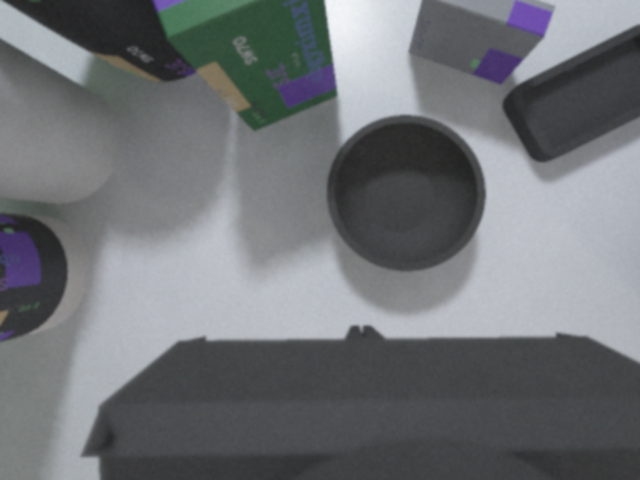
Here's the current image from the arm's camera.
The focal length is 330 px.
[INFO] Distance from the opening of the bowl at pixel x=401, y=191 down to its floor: 2.4 cm
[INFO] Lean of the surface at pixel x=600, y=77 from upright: 90°
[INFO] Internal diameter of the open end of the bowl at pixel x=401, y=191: 7.2 cm
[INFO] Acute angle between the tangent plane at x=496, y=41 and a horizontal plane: 90°
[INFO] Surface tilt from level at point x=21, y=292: 90°
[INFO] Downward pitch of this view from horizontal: 83°
